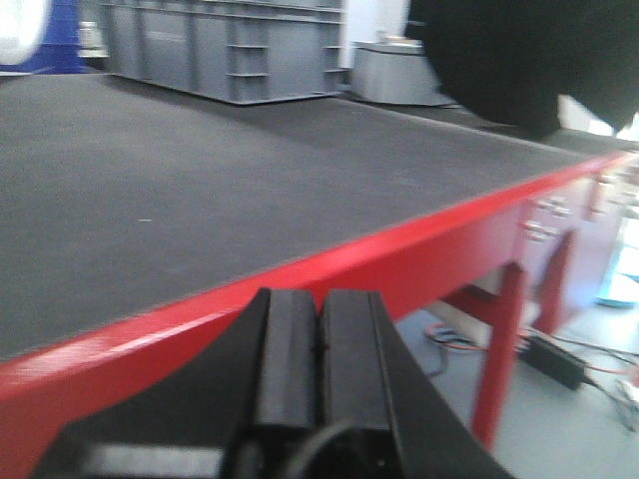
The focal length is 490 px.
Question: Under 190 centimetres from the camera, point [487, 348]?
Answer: Yes.

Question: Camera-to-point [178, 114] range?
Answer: About 103.1 centimetres.

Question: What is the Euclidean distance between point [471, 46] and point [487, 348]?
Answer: About 65.0 centimetres.

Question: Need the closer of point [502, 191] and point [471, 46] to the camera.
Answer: Point [502, 191].

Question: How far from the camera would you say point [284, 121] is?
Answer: About 103.9 centimetres.

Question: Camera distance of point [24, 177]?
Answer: About 60.5 centimetres.

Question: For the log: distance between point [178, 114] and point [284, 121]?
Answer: About 22.0 centimetres.

